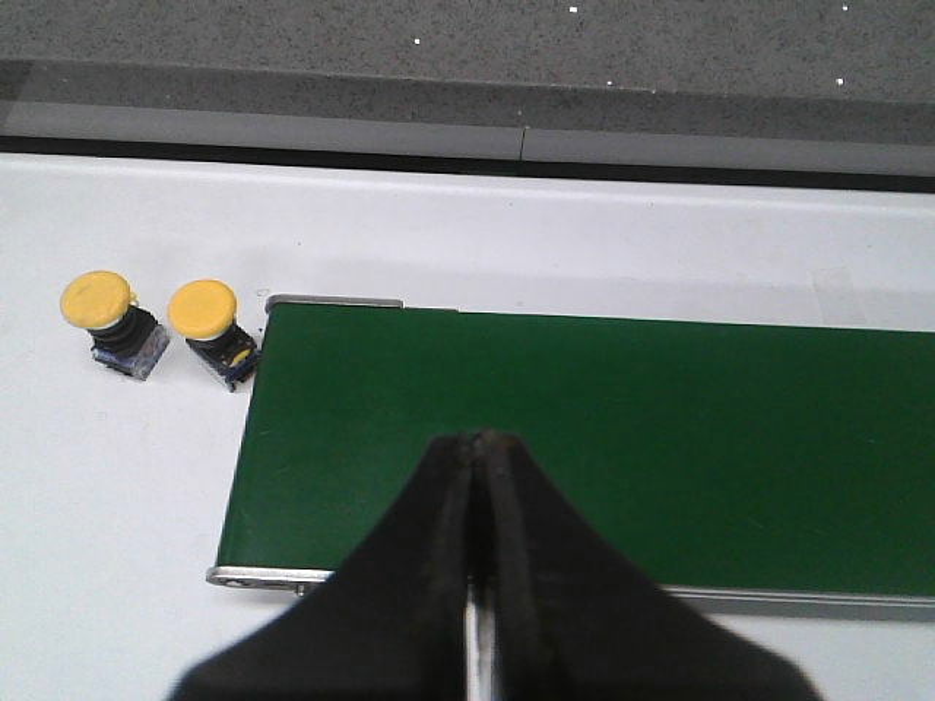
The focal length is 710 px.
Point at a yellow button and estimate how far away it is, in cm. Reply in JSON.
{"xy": [202, 307], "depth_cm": 40.6}
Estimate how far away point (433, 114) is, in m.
0.50
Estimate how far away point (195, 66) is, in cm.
47.4
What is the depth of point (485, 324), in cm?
41.3
